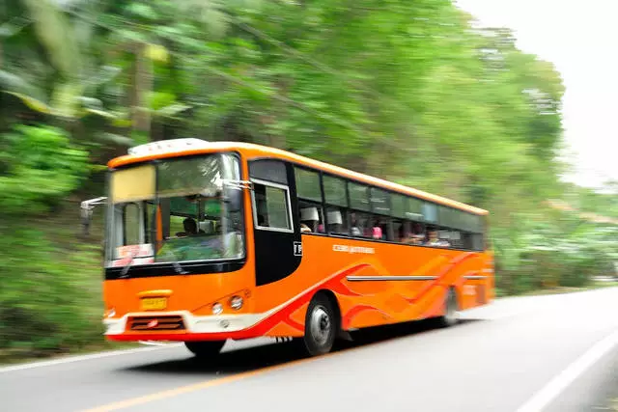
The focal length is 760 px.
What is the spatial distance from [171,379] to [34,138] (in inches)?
187

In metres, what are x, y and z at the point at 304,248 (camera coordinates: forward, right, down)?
(10.46, -0.06, 0.58)

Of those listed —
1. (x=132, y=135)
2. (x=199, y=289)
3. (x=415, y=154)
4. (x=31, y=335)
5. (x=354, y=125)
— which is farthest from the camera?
(x=415, y=154)

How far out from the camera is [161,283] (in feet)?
29.9

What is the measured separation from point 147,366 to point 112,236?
5.70 feet

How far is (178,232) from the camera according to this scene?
9234mm

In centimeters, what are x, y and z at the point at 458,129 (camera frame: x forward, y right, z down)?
(2594, 507, -259)

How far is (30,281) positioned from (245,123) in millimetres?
8512

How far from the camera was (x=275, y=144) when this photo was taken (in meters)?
19.0

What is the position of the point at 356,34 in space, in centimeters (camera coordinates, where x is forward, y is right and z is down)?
(1948, 122, -439)

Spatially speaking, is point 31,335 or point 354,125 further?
point 354,125

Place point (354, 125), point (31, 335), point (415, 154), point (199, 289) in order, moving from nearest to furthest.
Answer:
point (199, 289) → point (31, 335) → point (354, 125) → point (415, 154)

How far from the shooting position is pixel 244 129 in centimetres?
1933

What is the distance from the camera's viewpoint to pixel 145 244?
9.41 metres

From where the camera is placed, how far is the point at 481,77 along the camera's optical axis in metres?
30.9

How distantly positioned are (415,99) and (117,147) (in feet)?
27.6

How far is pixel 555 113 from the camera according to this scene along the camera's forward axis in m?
45.7

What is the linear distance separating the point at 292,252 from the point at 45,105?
16.7 ft

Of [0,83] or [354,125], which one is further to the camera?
[354,125]

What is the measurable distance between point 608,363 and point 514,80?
3370cm

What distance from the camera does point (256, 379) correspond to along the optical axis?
8406 millimetres

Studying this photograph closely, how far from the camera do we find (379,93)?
20578 mm
